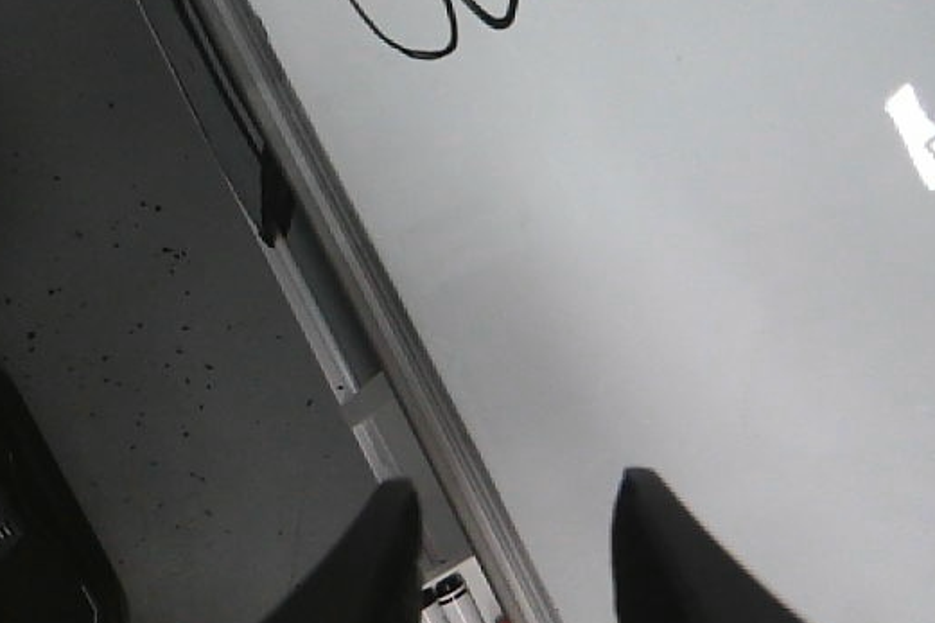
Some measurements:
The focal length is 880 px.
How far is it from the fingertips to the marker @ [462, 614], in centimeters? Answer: 36.3
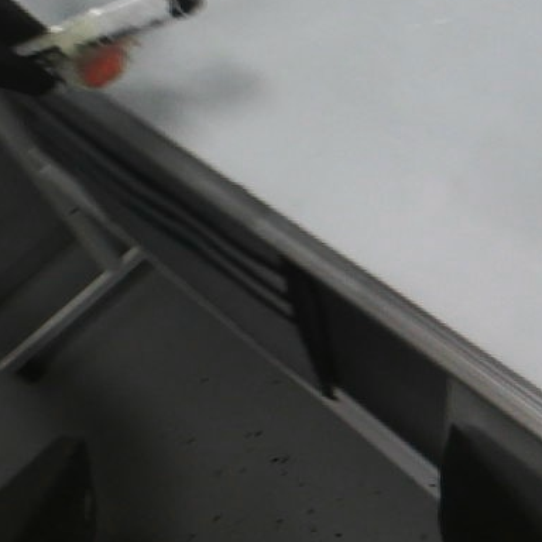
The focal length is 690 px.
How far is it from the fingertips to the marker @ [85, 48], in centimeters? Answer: 24.7
